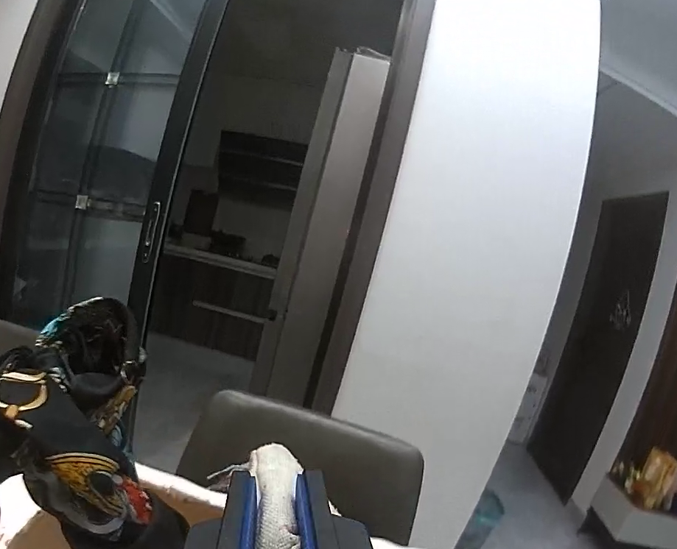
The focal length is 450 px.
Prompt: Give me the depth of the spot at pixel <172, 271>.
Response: 340.7 cm

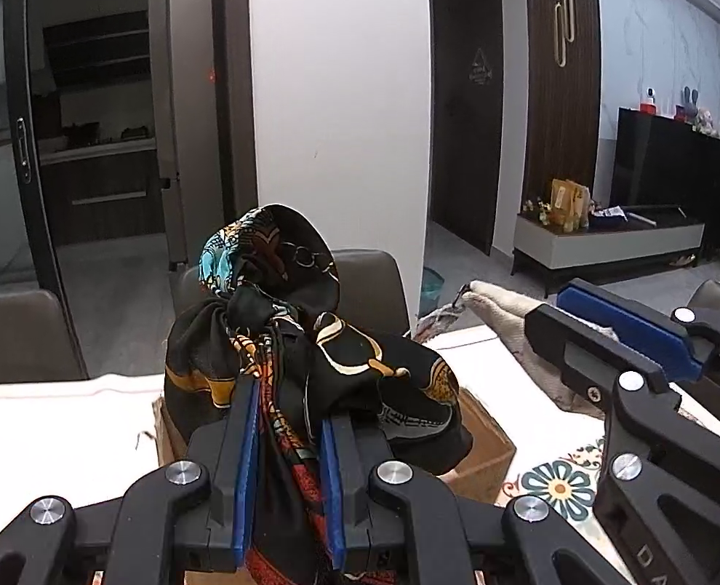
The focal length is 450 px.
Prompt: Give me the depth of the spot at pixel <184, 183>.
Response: 145.5 cm

